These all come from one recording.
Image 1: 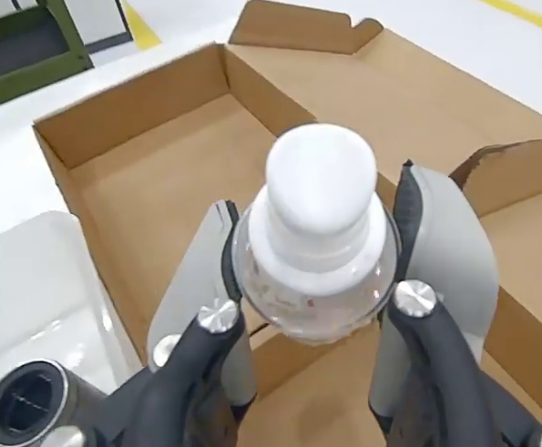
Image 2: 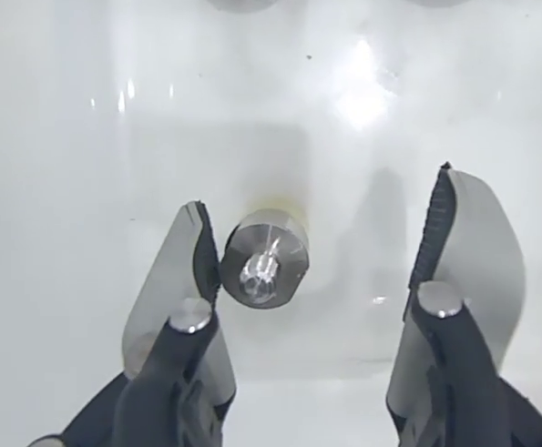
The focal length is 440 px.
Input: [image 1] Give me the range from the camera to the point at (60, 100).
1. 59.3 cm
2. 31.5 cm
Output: 1
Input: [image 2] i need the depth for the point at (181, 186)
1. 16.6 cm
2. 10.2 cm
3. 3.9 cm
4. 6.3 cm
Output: 1
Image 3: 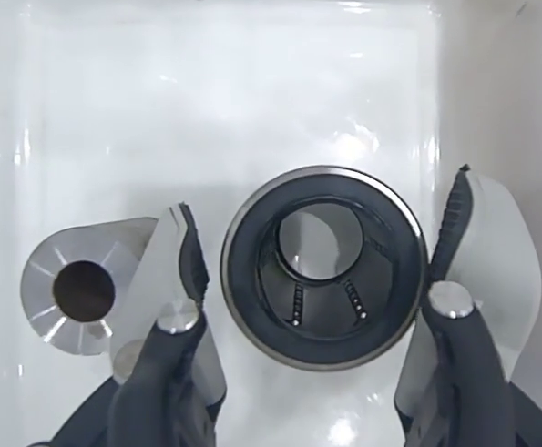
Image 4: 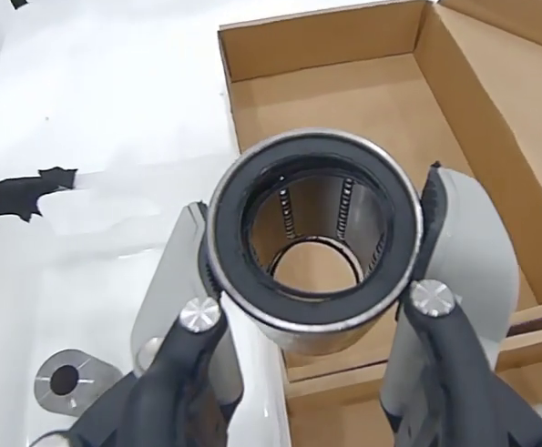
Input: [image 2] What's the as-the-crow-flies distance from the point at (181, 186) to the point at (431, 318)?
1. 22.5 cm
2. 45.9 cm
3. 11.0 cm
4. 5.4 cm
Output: 3
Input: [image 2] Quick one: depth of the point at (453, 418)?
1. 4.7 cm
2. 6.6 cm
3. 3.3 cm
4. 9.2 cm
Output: 2
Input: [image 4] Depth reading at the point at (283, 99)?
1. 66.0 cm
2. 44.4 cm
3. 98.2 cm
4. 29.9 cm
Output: 2
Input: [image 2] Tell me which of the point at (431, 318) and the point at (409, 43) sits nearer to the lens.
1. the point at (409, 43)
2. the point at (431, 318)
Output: 2
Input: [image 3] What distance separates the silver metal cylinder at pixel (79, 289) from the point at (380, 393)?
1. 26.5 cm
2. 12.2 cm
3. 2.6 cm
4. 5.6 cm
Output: 2
